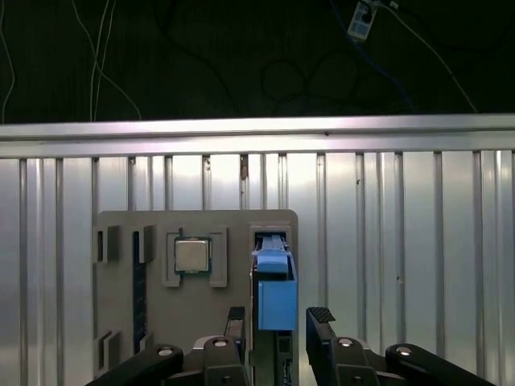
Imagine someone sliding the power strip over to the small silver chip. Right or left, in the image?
left
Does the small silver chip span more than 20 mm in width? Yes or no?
yes
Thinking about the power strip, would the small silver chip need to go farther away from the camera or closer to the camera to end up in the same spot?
farther
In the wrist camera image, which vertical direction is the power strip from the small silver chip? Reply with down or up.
up
